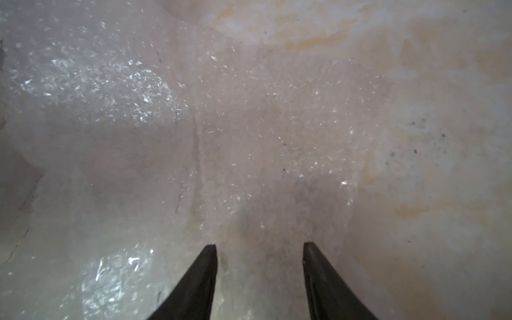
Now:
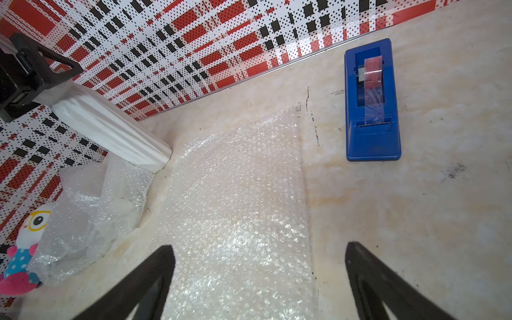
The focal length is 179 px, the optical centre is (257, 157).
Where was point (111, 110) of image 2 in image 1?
out of view
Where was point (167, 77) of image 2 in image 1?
out of view
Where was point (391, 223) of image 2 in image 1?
[408, 59]
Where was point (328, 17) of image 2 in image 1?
out of view
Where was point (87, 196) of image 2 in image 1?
out of view
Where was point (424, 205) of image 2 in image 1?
[461, 26]
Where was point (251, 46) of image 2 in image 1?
out of view
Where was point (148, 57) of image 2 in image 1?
out of view
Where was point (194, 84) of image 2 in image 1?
out of view
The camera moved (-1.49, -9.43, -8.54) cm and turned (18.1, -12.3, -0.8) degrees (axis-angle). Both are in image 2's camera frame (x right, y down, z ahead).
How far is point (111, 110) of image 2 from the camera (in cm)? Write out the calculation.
Same point in image 1: out of view, so can't triangulate
Estimated depth ≈ 35.8 cm
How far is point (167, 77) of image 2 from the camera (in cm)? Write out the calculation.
Same point in image 1: out of view, so can't triangulate
Estimated depth ≈ 56.7 cm
